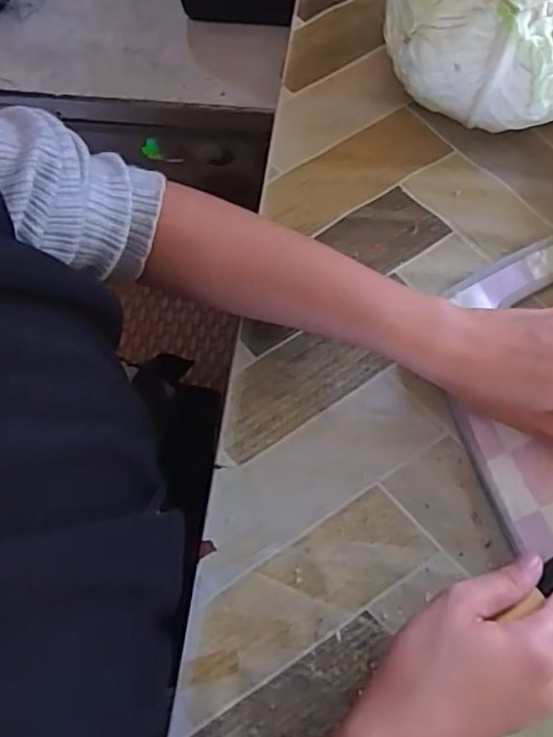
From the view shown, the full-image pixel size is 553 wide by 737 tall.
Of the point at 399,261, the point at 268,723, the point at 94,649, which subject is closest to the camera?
the point at 94,649

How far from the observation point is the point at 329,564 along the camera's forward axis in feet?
1.271

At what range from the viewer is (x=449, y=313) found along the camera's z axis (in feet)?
1.129

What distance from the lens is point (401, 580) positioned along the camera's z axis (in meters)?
0.382

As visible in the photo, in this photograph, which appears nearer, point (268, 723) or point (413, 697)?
point (413, 697)

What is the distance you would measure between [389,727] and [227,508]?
0.150 m

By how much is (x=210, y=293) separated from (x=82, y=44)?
19.52 inches

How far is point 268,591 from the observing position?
1.273 feet

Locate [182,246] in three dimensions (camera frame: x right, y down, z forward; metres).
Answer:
(-0.052, -0.071, 0.353)

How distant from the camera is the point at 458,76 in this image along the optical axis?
1.213 feet

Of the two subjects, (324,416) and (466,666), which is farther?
(324,416)

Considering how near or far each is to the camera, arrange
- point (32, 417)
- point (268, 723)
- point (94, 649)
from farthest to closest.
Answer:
point (268, 723)
point (94, 649)
point (32, 417)

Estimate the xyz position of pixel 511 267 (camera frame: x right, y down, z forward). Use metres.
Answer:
(0.158, -0.068, 0.398)

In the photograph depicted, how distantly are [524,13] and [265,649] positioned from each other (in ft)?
1.327

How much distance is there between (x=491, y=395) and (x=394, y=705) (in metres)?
0.152

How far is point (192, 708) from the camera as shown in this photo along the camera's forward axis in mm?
380

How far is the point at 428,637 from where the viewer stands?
303 mm

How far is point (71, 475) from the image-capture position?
25.5 centimetres

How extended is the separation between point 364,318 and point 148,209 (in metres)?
0.135

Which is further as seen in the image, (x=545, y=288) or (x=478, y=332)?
(x=545, y=288)

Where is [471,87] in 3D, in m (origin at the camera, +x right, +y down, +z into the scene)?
(0.127, -0.184, 0.371)

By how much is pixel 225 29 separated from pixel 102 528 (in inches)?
23.93

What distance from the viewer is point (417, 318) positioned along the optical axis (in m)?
0.341
